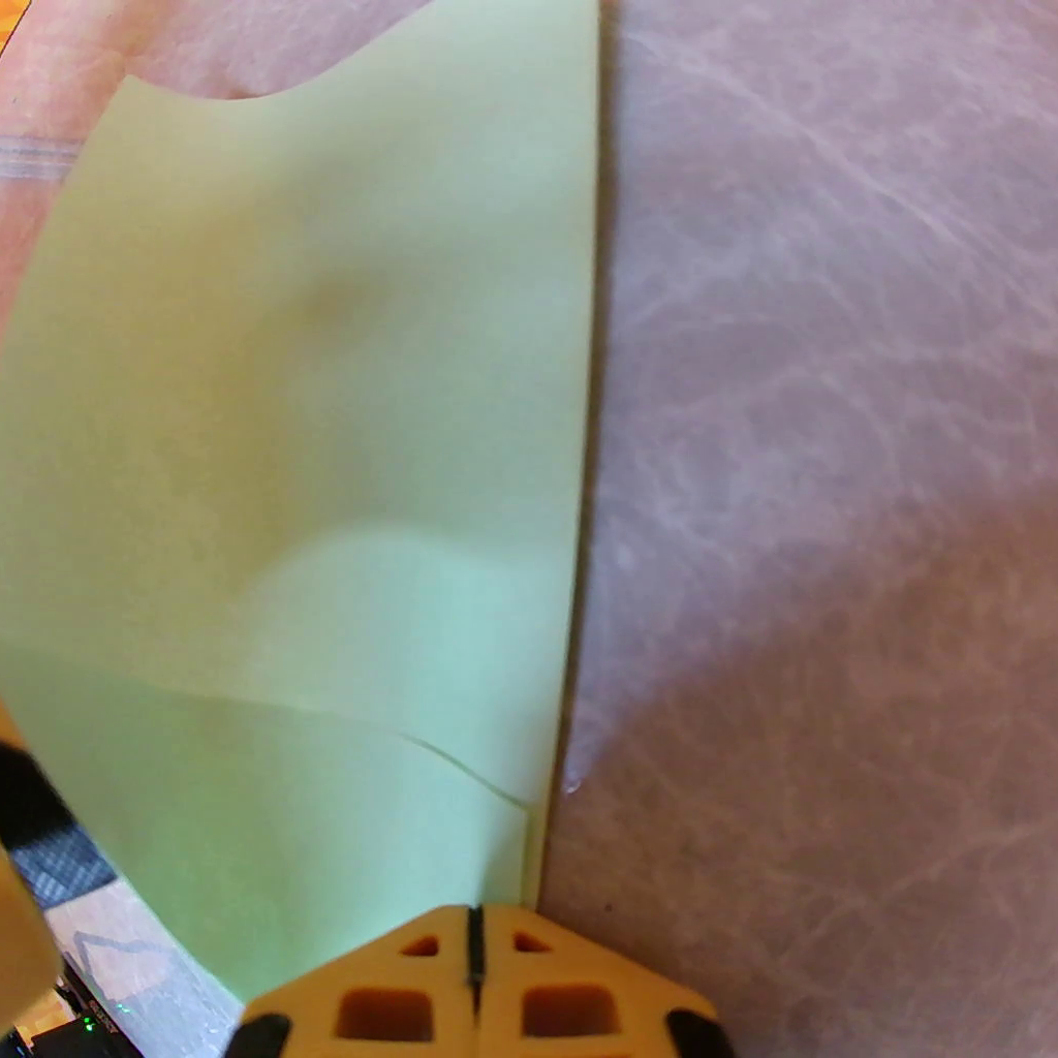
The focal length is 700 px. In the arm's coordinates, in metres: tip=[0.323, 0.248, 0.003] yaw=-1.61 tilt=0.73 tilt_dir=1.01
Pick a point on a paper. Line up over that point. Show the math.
Paper: at (267, 593)
Where the gripper would land: (484, 907)
Error right in the image: about -0.046 m
Error up in the image: about 0.041 m
Image right, in the arm's axes = (cos(yaw), sin(yaw)) = (cos(-1.61), sin(-1.61)) = (-0.039, -0.999)
Image up, in the arm's axes = (-sin(yaw), cos(yaw)) = (0.999, -0.039)
Move = error right * image right + error up * image up = -0.046 * (-0.039, -0.999) + 0.041 * (0.999, -0.039) = (0.043, 0.044) m
Target = tip + move = (0.323, 0.248) + (0.043, 0.044) = (0.366, 0.292) m
Distance to move = sqrt(0.043^2 + 0.044^2) = 0.062 m
Lined up to begin with (within 0.02 m)? 0.062 >= 0.02, so no
